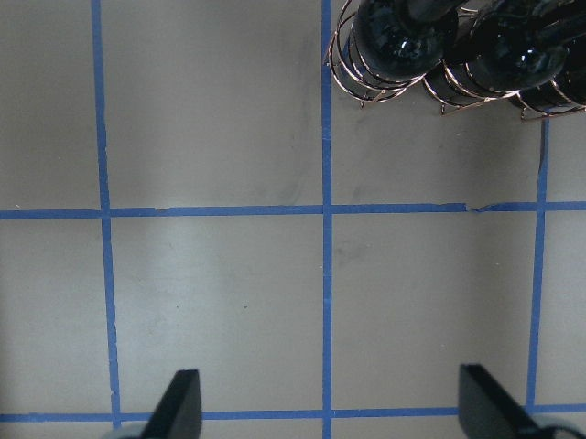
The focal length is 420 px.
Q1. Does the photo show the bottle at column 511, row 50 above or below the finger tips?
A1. above

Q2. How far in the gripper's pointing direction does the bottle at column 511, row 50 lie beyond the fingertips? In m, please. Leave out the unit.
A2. 0.145

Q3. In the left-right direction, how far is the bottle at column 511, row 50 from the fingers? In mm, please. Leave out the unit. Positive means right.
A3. 136

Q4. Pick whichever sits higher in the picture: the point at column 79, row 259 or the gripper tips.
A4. the point at column 79, row 259

